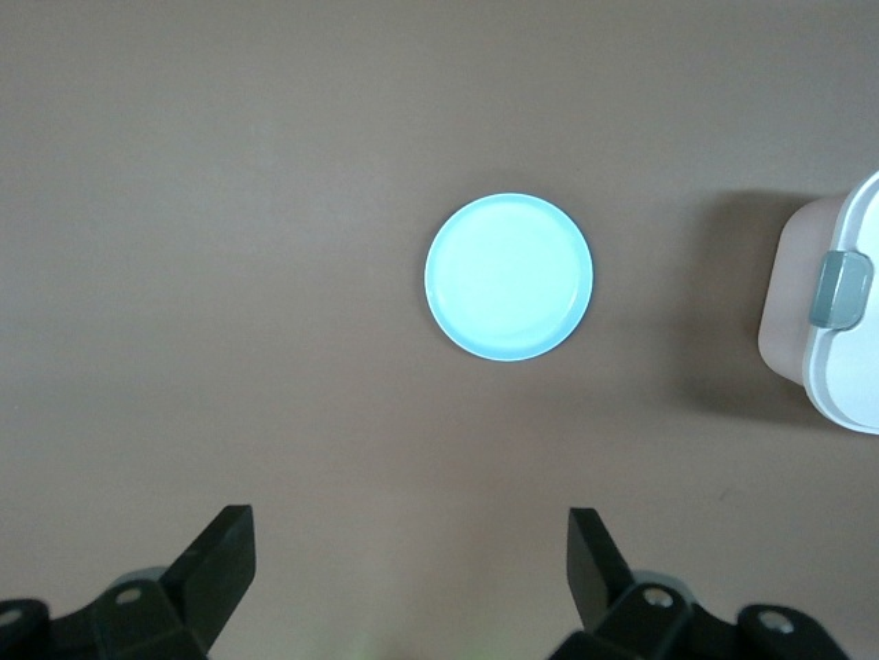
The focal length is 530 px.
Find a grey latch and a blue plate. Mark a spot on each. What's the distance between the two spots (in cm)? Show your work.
Grey latch: pixel (839, 289), depth: about 44.2 cm
Blue plate: pixel (508, 277), depth: about 60.4 cm
Offset across the image: about 26.0 cm
Depth offset = 60.4 - 44.2 = 16.2 cm
Distance = sqrt(offset across the image^2 + depth offset^2) = sqrt(26.0^2 + 16.2^2) = 30.6 cm
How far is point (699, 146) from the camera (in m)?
0.578
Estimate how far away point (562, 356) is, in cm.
62.2
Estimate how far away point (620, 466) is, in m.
0.638
